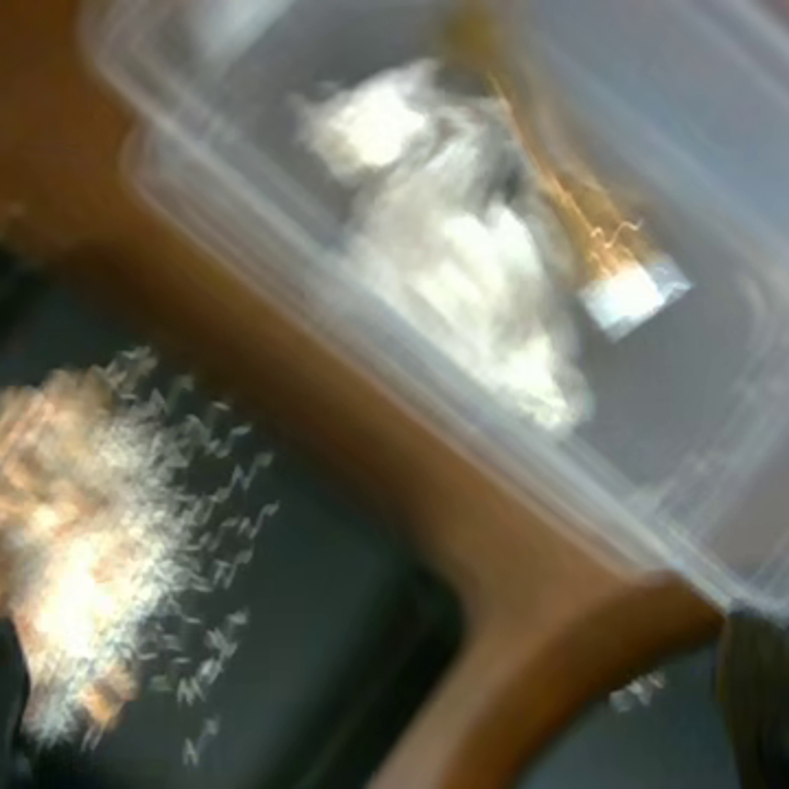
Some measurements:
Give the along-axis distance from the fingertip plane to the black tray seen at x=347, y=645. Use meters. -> 0.172
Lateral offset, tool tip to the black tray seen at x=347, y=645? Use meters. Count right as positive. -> -0.014
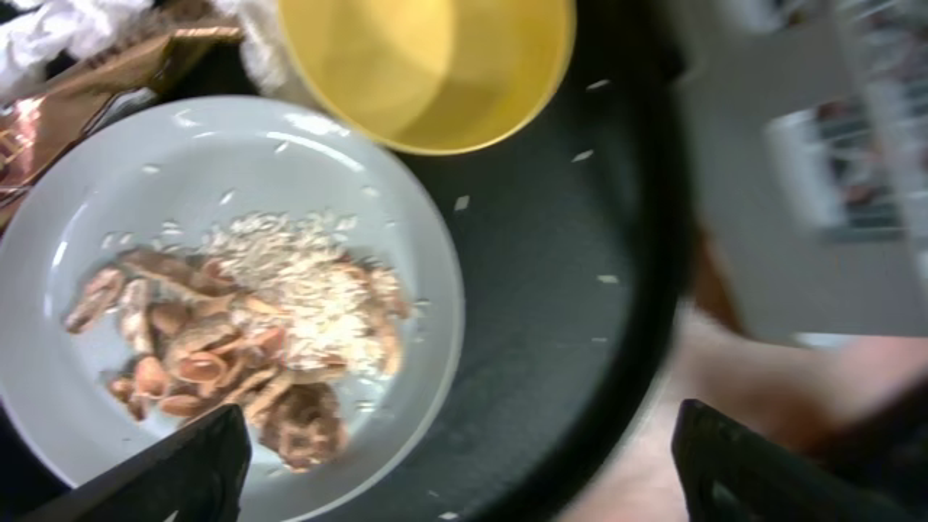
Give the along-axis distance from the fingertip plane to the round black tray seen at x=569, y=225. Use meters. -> 0.165
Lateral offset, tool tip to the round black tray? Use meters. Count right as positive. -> +0.056
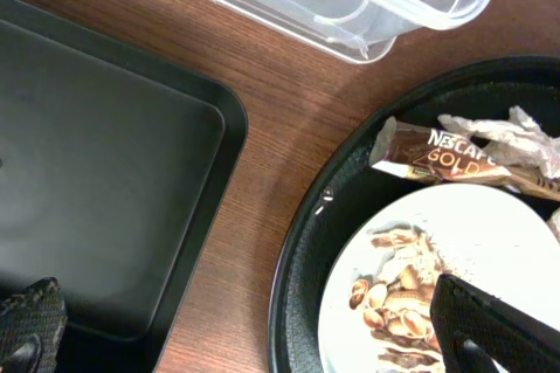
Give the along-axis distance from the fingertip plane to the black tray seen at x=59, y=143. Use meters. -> 0.148
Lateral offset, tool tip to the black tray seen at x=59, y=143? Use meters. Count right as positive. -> -0.120
